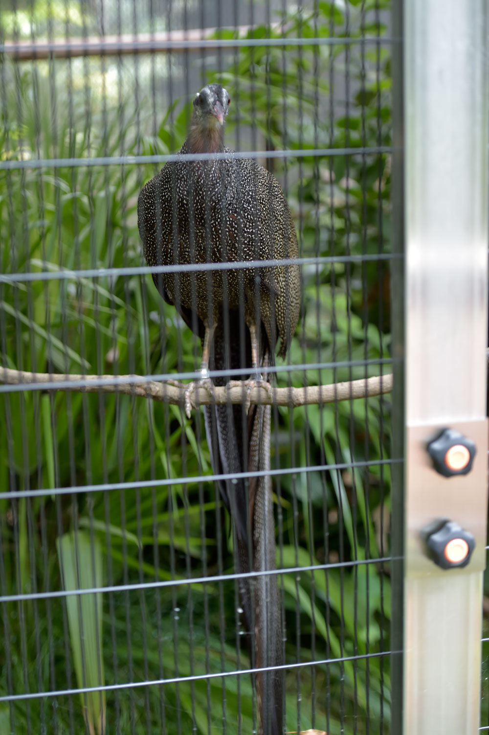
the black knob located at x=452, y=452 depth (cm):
106.3
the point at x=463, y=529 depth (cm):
107.5
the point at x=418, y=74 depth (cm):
103.5
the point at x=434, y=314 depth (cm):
105.7
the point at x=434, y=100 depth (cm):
103.8
